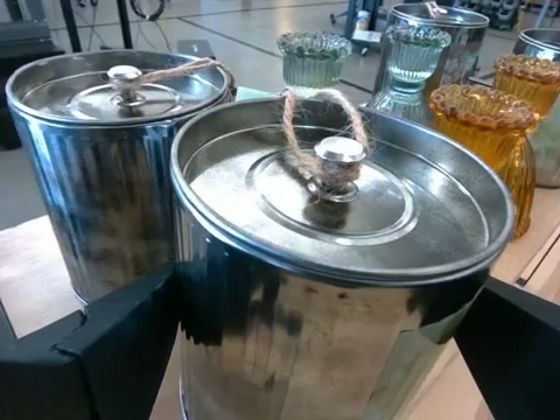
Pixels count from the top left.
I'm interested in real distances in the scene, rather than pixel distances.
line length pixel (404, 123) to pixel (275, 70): 348.5 centimetres
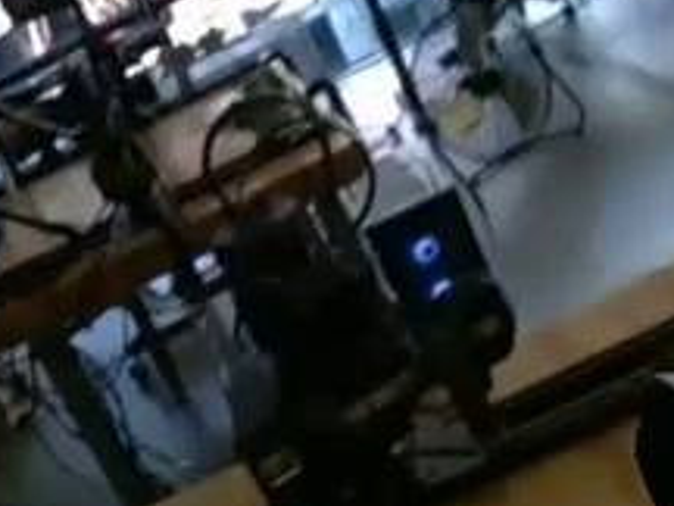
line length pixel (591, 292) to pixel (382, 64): 175.7 centimetres
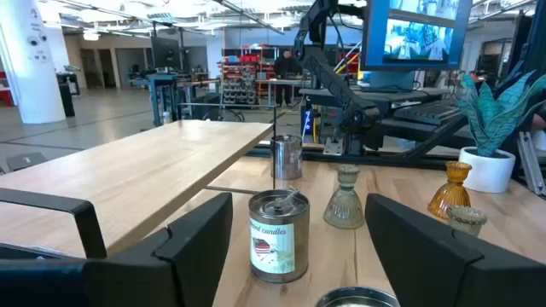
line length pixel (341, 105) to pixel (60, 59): 495.1 centimetres
